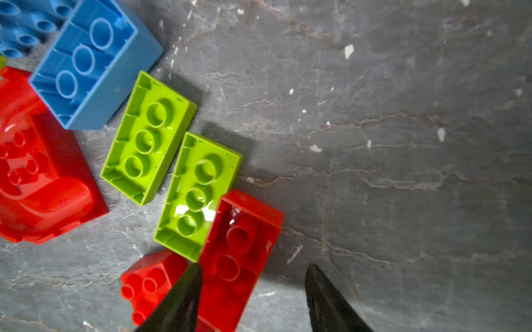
- Is the shortest distance from the red brick at <239, 252> to the gripper's pointing ray greater than 3.1 cm? Answer yes or no.
= no
- I'm trying to figure out which is closer to the gripper's fingertips, the lime green brick at <198, 192> or the red arch at <37, 178>. Which is it?
= lime green brick
